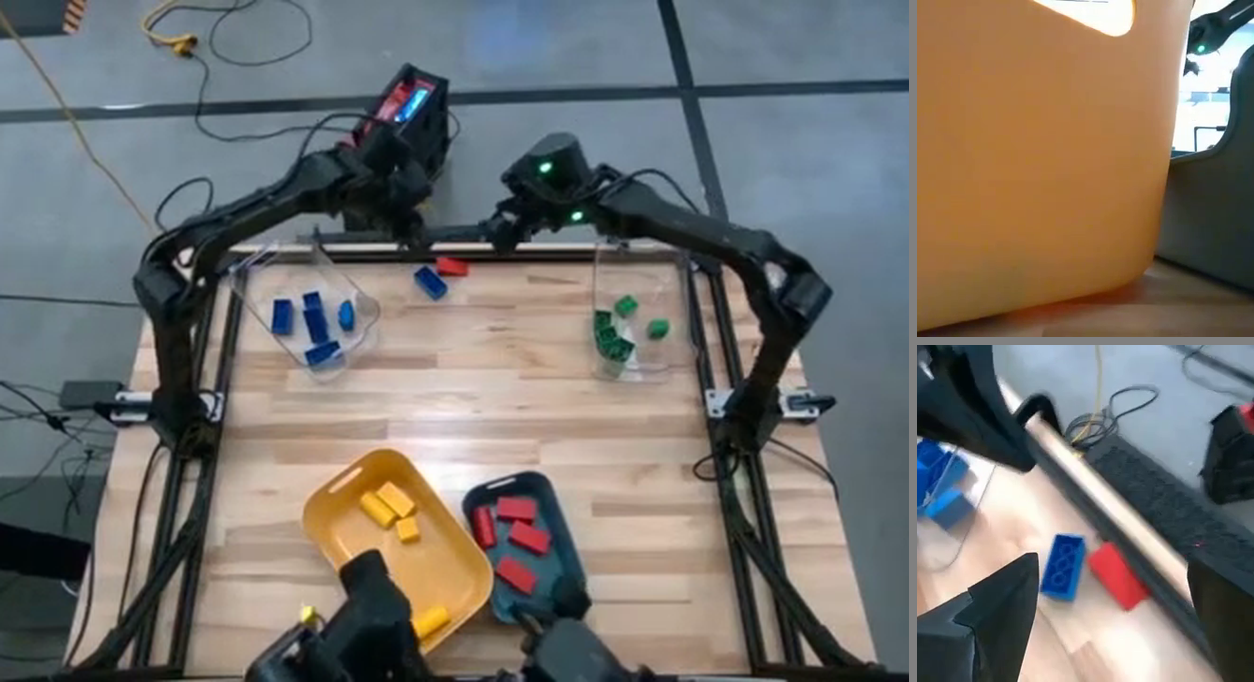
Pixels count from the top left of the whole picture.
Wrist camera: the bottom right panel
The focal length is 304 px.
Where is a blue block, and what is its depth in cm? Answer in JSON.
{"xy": [1062, 565], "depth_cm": 31.0}
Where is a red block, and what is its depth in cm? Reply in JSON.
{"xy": [1116, 575], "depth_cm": 29.7}
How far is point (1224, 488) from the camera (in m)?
1.144
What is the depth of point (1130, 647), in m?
0.275
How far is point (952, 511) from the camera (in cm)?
36.5
